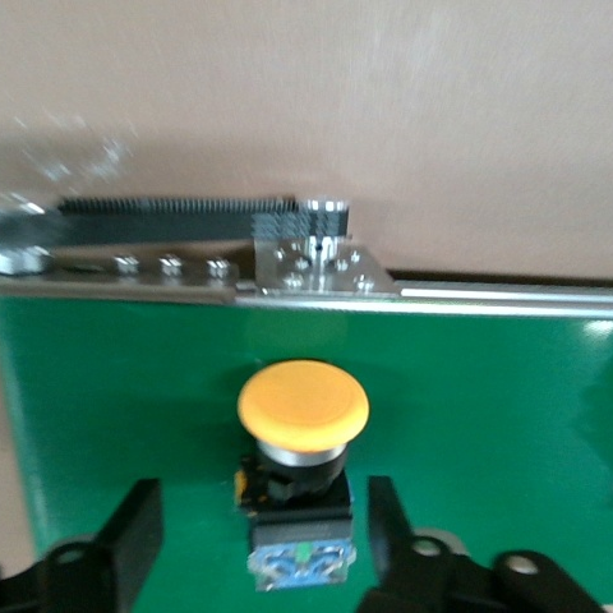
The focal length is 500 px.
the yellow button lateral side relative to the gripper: right
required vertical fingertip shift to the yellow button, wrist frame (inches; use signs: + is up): 1.3
